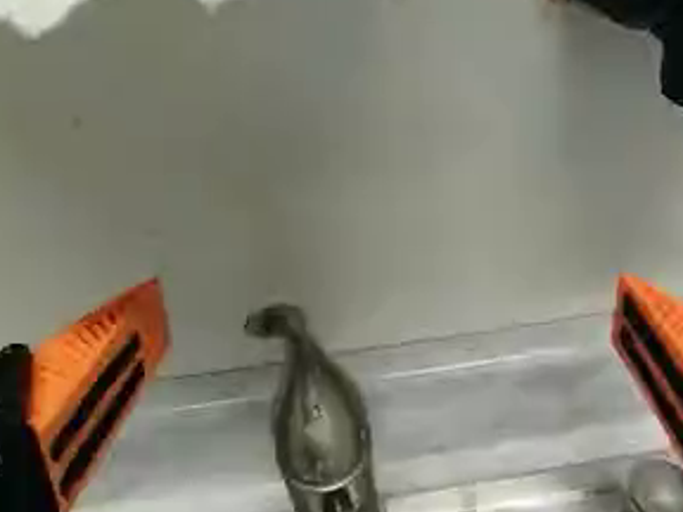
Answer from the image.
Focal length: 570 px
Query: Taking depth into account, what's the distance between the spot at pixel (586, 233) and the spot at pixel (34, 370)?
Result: In the real scene, the spot at pixel (586, 233) and the spot at pixel (34, 370) are separated by 32.9 cm, point to point.
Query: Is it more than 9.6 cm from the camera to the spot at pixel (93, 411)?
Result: Yes
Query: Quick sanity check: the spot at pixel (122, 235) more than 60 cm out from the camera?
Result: No
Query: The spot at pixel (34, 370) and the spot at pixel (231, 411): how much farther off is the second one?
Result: The front-to-back separation from the spot at pixel (34, 370) back to the spot at pixel (231, 411) is 27.9 cm.
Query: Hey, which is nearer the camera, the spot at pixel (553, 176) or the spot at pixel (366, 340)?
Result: Comparing the spot at pixel (553, 176) with the spot at pixel (366, 340), the nearer to the camera is the spot at pixel (553, 176).
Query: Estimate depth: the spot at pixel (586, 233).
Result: The depth of the spot at pixel (586, 233) is 37.0 cm.
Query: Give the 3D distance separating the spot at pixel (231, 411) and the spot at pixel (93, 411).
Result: The vector from the spot at pixel (231, 411) to the spot at pixel (93, 411) has a length of 27.6 cm.
